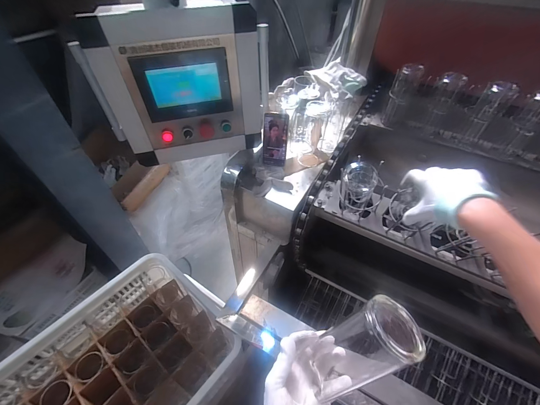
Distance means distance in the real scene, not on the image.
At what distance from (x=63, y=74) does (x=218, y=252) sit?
1448mm

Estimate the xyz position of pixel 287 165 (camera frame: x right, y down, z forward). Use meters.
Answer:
(0.059, -0.124, 0.867)

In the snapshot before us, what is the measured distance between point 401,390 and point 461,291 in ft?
2.10

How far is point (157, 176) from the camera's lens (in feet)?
5.27

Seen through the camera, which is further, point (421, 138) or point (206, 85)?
point (421, 138)

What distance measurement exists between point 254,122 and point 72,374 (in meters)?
0.82

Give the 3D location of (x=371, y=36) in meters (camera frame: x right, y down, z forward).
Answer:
(0.397, -0.651, 1.003)

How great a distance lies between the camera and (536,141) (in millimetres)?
746

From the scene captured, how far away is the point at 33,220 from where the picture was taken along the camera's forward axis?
4.564ft

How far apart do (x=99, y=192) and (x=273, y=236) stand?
80.5 centimetres

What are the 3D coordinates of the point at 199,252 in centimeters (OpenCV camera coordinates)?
(-54.6, 38.2, 197.1)

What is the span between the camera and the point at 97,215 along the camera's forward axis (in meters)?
1.12

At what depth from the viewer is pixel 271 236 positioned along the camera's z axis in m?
0.83

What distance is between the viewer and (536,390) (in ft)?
2.44

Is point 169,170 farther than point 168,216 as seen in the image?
Yes

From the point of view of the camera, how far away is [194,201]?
1941 mm

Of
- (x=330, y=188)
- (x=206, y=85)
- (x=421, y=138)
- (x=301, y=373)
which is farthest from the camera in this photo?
(x=421, y=138)

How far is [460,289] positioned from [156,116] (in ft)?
4.04

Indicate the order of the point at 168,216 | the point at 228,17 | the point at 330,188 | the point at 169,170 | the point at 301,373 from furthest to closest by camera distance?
1. the point at 169,170
2. the point at 168,216
3. the point at 330,188
4. the point at 228,17
5. the point at 301,373

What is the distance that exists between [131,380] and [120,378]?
2.8 cm

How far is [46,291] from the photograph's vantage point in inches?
54.86

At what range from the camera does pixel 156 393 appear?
2.107 feet

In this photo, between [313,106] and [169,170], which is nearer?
[313,106]
